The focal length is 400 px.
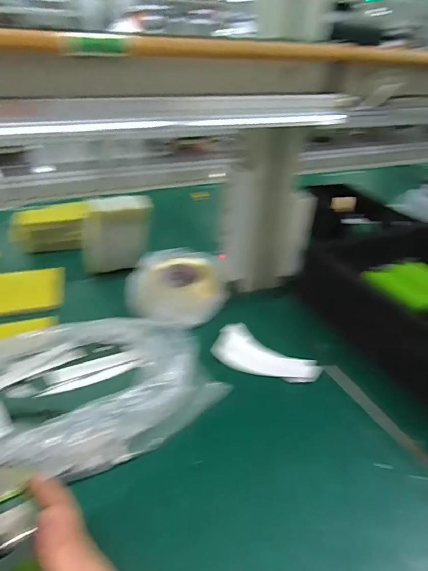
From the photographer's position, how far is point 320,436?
54.9 cm

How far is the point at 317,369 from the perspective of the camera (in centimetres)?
62.7

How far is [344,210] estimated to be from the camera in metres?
1.021

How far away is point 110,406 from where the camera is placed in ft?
1.542

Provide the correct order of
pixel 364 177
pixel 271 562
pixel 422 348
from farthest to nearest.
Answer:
pixel 364 177 → pixel 422 348 → pixel 271 562

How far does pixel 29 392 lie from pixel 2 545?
26.0 centimetres

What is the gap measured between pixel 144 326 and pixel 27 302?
1.074 feet

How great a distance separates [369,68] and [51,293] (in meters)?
0.690

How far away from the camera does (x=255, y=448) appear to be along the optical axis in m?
0.554

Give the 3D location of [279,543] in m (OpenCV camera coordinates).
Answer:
(0.080, 0.315, 0.486)

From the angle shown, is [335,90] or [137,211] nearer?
[335,90]

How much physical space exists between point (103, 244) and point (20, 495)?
1.949 ft

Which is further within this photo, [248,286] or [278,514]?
[248,286]

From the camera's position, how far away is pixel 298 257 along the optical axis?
807 mm

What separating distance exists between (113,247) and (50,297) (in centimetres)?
16.7

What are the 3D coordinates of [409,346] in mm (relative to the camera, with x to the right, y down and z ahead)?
(312, 98, 634)

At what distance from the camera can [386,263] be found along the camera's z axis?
790 mm

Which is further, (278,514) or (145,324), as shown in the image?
(145,324)

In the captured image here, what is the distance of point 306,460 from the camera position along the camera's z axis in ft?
1.750

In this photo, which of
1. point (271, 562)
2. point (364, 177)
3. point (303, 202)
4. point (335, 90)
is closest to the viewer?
point (271, 562)

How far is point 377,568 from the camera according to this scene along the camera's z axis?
438 millimetres

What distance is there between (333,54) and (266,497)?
56.9 centimetres

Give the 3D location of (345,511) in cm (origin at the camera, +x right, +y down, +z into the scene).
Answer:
(16.0, 27.6, 48.6)
